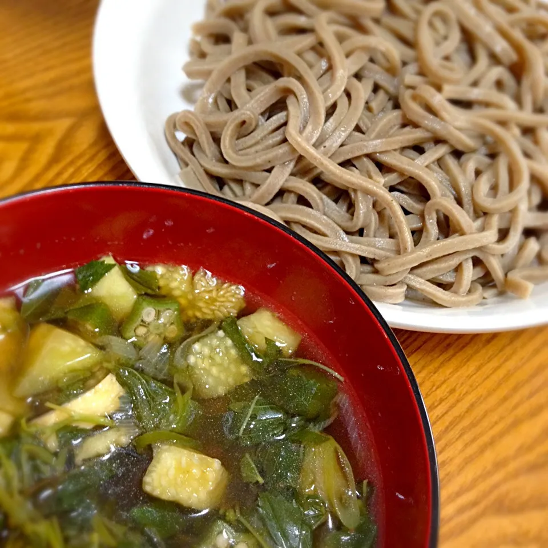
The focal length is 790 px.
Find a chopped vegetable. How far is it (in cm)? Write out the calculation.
Pixel: (331, 479)
Endpoints: (314, 442), (354, 527)
Span in pixels = sqrt((354 - 314)^2 + (527 - 442)^2) = 94 px
True span ≈ 2.5 cm
Depth = focal length * true span / span in pixels = 790 * 2.5 / 94 = 21.0 cm
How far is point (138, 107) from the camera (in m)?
0.258
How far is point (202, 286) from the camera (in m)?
0.236
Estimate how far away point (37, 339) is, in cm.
21.3
